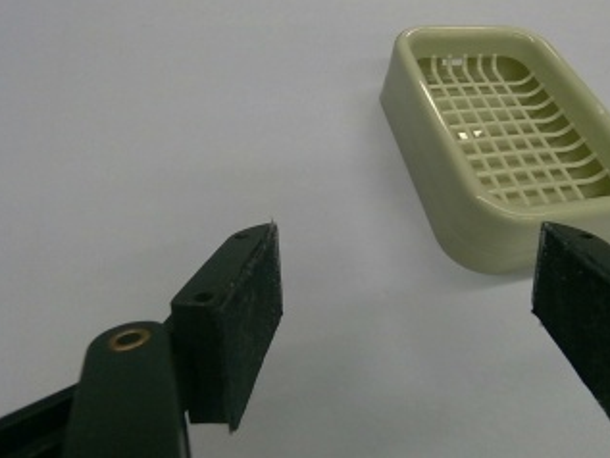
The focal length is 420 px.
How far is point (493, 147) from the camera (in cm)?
18.6
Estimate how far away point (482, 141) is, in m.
0.19
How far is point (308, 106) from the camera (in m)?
0.21
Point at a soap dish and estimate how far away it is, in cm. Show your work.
Location: (516, 141)
Endpoints: (410, 177), (599, 100)
Size in the image = √((599 - 410)² + (177 - 100)²) = 204 px
Physical size ≈ 9.3 cm
Depth = focal length × physical size / size in the image = 420 × 9.3 / 204 = 19.1 cm
